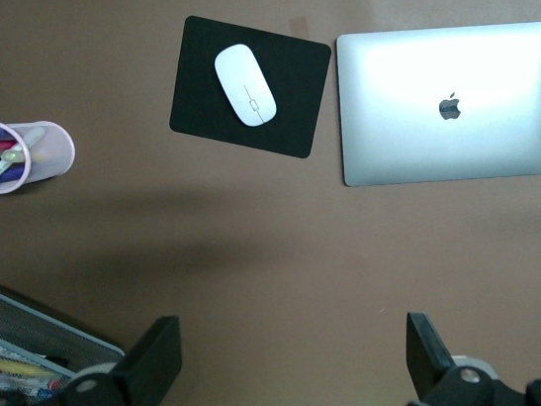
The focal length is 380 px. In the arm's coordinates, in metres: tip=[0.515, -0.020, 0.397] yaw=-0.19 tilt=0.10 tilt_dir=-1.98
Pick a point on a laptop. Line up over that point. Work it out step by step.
Laptop: at (442, 103)
Where the gripper would land: (318, 170)
Gap right in the image ~ 0.176 m
Gap up in the image ~ 0.093 m
Image right, in the arm's axes = (cos(yaw), sin(yaw)) = (cos(-0.19), sin(-0.19)) = (0.982, -0.189)
Image up, in the arm's axes = (-sin(yaw), cos(yaw)) = (0.189, 0.982)
Move = gap right * image right + gap up * image up = 0.176 * (0.982, -0.189) + 0.093 * (0.189, 0.982) = (0.190, 0.058) m
Target = tip + move = (0.515, -0.020) + (0.190, 0.058) = (0.705, 0.038) m
Distance to move = sqrt(0.190**2 + 0.058**2) = 0.199 m
Lined up to begin with (within 0.02 m)? 0.199 >= 0.02, so no
